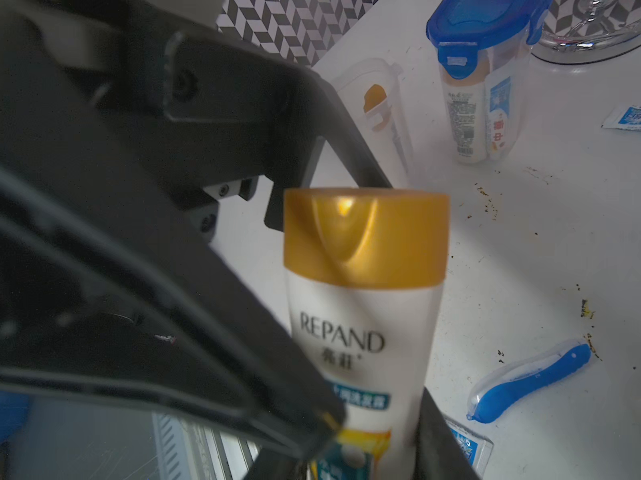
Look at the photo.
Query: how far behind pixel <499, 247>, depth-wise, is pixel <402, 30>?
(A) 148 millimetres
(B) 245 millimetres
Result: (B) 245 millimetres
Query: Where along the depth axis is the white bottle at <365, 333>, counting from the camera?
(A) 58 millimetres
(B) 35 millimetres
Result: (A) 58 millimetres
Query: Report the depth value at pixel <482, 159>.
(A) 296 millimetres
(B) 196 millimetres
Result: (A) 296 millimetres
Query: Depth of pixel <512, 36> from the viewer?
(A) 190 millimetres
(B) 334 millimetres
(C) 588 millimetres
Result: (A) 190 millimetres
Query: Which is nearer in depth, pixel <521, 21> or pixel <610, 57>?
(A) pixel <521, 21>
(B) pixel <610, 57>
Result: (A) pixel <521, 21>
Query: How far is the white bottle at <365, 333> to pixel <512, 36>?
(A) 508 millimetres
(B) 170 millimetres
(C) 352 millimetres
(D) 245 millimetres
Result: (D) 245 millimetres
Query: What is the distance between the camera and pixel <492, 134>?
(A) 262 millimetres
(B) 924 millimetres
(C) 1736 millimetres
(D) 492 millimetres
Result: (A) 262 millimetres
